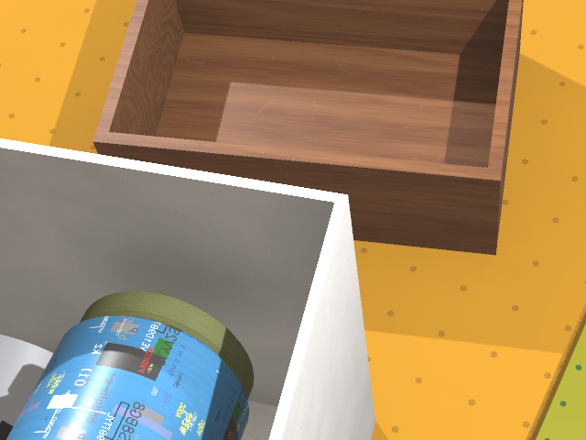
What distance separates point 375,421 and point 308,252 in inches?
7.01

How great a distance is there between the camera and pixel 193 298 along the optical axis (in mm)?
601

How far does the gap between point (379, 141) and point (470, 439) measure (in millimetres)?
189

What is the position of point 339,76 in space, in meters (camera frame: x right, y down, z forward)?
(0.028, -0.087, 0.798)

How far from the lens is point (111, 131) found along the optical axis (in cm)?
70.6

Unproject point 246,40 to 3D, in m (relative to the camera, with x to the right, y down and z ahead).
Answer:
(-0.029, -0.111, 0.819)

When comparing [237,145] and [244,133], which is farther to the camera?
[244,133]

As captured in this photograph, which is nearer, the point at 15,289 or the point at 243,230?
the point at 243,230

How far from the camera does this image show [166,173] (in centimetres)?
51.0

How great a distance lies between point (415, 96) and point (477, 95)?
0.037 metres

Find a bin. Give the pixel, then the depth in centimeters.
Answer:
(330, 104), 78.8 centimeters

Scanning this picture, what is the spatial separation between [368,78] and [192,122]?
10.9 centimetres

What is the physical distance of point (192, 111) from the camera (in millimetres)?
795

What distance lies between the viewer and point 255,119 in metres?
0.787

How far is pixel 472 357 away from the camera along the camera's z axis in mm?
697

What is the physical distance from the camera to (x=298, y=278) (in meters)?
0.557

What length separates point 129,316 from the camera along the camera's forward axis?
1.776 feet

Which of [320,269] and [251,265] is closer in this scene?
[320,269]
